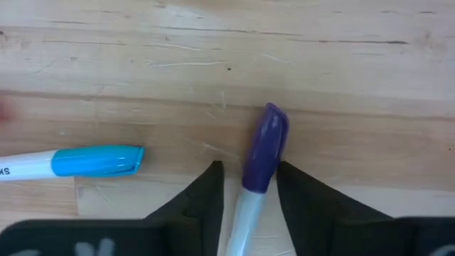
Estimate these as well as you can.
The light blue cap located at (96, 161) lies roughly 2.7 inches from the fingertips.
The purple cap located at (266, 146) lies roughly 0.7 inches from the fingertips.
